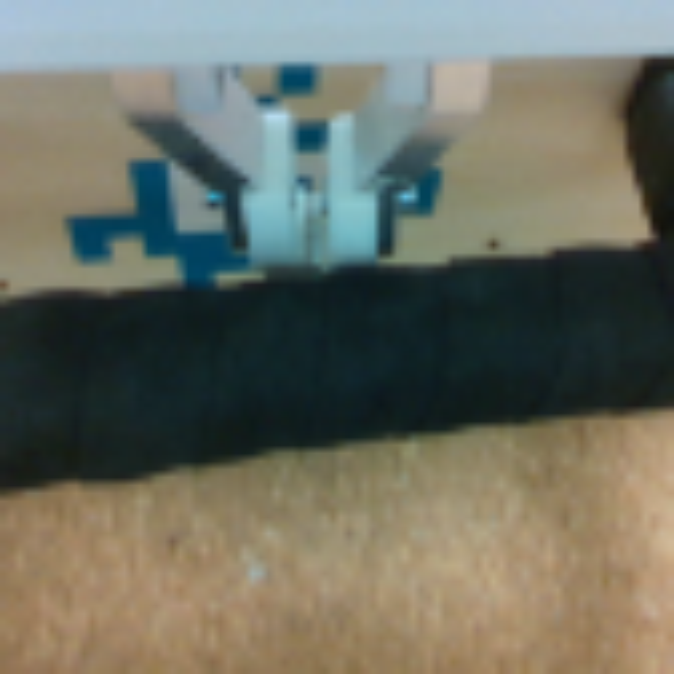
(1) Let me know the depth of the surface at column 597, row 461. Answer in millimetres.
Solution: 297 millimetres
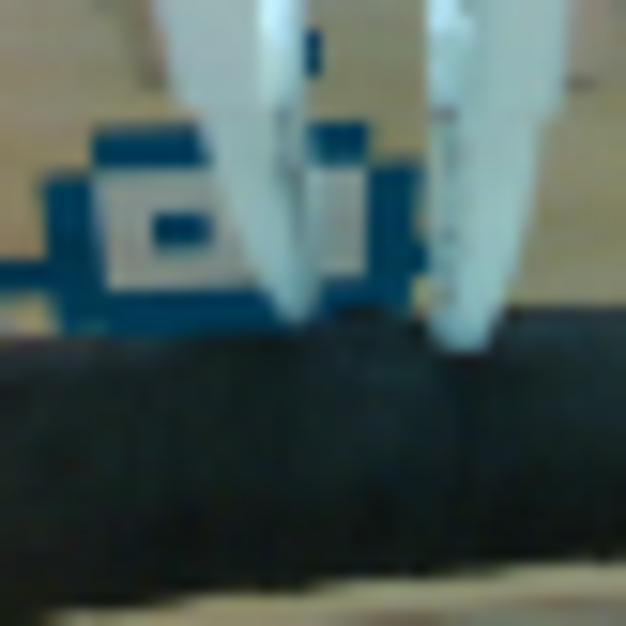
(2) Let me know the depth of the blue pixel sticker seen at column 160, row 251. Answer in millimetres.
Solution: 256 millimetres
